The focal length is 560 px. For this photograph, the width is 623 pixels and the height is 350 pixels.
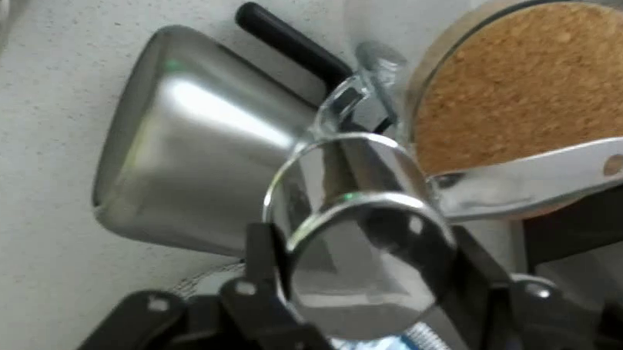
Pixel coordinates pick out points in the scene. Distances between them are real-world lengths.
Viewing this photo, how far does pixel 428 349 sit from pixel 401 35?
346 millimetres

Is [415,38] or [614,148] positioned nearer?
[614,148]

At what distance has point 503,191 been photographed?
0.269m

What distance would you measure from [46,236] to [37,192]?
0.051 m

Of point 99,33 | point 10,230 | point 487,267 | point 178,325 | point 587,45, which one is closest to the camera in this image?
point 178,325

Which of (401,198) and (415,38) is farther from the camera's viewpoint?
(415,38)

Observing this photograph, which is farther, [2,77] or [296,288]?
[2,77]

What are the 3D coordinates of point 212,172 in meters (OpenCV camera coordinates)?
(-0.062, -0.001, 0.346)

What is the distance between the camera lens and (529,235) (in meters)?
0.553

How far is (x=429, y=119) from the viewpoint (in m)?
0.267

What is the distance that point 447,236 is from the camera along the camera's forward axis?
15.2cm

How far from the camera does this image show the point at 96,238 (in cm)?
52.1

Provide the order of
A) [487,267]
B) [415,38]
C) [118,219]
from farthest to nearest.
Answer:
[118,219], [415,38], [487,267]

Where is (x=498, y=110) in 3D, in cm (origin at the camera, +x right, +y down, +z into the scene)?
(8.3, -2.9, 26.6)

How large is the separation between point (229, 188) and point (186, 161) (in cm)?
3.5

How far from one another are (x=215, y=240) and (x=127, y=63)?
166 millimetres

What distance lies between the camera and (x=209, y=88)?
1.125ft

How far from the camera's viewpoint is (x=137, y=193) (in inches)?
12.94

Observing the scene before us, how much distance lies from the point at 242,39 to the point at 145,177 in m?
0.162

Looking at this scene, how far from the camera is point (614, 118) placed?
0.276m

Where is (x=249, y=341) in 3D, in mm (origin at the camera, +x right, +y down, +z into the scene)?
(-11, 30, 100)

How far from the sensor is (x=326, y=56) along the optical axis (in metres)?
0.440

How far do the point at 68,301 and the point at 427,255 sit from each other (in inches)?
19.96
